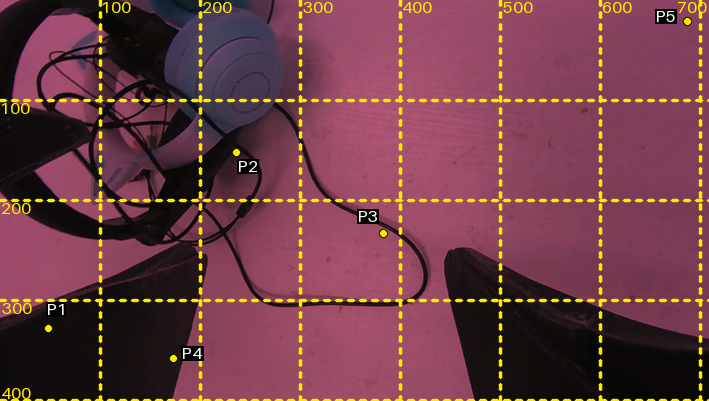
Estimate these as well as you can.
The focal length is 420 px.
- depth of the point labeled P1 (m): 0.069
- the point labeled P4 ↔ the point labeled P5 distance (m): 0.340
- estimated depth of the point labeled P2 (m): 0.379
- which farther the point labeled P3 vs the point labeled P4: point labeled P3
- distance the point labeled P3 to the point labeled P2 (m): 0.153
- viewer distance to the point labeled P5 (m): 0.271
